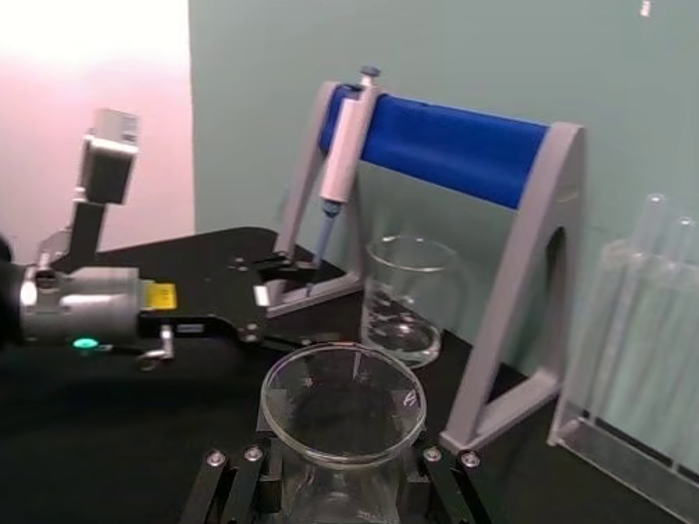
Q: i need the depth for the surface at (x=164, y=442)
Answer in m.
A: 0.449 m
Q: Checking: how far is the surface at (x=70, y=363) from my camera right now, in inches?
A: 20.9 in
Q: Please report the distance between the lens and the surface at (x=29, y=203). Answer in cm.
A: 95.9 cm
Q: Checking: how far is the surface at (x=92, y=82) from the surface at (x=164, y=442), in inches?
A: 29.4 in
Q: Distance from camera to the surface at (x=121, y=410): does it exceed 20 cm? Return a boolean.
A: True
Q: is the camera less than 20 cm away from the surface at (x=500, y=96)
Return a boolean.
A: False
